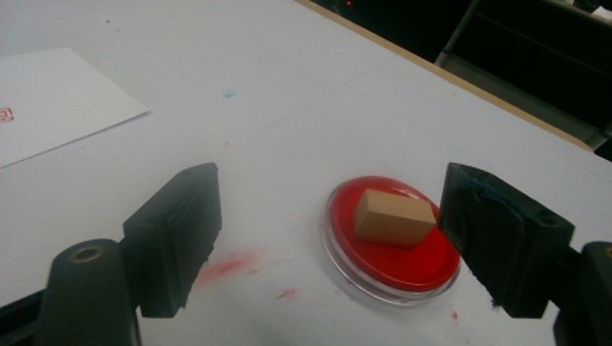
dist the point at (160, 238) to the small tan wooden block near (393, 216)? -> Best guess: 111 mm.
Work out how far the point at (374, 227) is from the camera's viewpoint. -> About 154 mm.
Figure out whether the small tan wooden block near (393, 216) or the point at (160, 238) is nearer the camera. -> It's the point at (160, 238).
